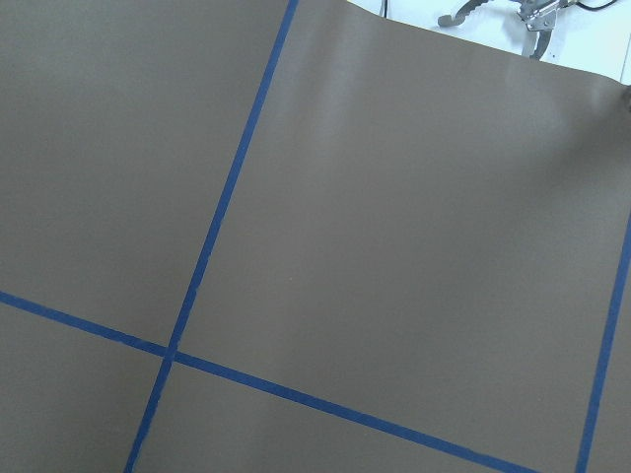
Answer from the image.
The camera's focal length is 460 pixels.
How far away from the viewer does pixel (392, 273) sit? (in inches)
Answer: Roughly 17.8 in.
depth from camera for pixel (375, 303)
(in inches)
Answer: I'd say 17.7 in.
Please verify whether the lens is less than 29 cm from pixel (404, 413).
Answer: no
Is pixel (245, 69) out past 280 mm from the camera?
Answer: yes
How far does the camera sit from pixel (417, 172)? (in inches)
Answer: It's about 18.4 in away.
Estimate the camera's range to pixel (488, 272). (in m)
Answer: Maybe 0.451 m.
